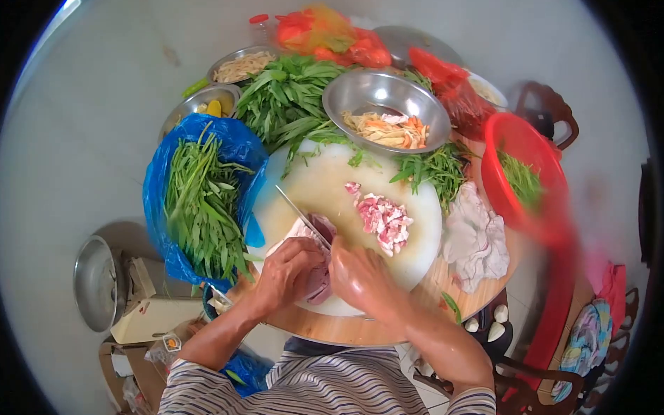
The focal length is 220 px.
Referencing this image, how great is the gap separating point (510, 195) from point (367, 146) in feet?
1.134

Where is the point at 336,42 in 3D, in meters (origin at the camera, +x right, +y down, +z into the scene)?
(0.024, -0.591, 0.609)

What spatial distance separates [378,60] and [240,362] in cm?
146.2

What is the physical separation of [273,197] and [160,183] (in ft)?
0.860

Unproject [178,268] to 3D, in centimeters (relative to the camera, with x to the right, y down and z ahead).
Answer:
(-30.5, 12.1, 34.0)

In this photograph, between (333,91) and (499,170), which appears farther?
(333,91)

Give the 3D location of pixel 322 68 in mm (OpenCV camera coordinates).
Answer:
(-21, -351, 468)

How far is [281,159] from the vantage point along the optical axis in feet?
1.580

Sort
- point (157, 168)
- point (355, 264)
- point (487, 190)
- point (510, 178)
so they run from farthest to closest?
point (487, 190)
point (510, 178)
point (157, 168)
point (355, 264)

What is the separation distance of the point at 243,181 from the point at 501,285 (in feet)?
2.255

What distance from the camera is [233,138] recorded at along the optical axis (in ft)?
1.370

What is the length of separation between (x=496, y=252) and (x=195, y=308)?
126.2cm

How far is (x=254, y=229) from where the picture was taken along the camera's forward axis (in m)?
0.424

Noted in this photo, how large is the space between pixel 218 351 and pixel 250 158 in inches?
15.63

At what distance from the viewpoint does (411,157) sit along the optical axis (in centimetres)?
44.6

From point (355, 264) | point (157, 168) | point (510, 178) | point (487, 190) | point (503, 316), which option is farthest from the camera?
point (503, 316)

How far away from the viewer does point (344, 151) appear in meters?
0.498

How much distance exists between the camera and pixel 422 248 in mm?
409

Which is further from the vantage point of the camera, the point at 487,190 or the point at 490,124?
the point at 487,190

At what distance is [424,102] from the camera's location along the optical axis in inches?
19.16

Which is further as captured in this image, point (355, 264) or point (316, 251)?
point (316, 251)

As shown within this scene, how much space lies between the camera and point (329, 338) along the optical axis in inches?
14.79

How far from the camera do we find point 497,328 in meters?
0.584
